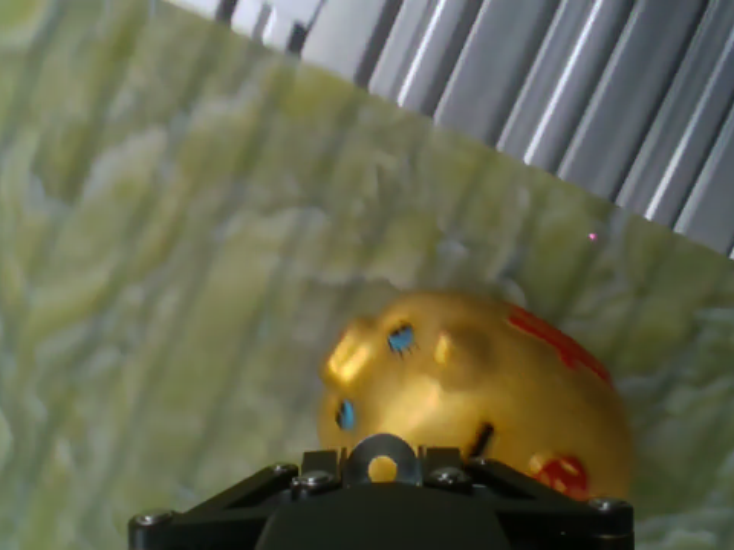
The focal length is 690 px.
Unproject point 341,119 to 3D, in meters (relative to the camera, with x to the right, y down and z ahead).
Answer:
(-0.014, -0.085, 0.376)

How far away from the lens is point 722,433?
1.354 feet

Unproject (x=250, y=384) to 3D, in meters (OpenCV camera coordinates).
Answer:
(-0.066, 0.062, 0.395)

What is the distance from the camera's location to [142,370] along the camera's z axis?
0.391 metres

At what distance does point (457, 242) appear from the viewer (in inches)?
15.30

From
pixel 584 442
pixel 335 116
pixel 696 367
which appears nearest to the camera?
pixel 584 442

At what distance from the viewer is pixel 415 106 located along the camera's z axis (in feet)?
1.241

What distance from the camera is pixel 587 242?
39.2 cm

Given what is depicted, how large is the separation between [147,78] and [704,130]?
0.309 metres

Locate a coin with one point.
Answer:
(384, 463)

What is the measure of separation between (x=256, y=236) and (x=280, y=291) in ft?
0.110

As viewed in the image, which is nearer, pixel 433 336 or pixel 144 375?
pixel 433 336

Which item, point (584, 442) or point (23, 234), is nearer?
point (584, 442)

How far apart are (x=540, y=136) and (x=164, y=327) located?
9.26 inches

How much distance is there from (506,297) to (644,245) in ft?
0.280

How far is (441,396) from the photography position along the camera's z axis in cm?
28.6

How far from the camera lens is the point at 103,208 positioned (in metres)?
0.377

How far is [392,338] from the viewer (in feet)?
1.041
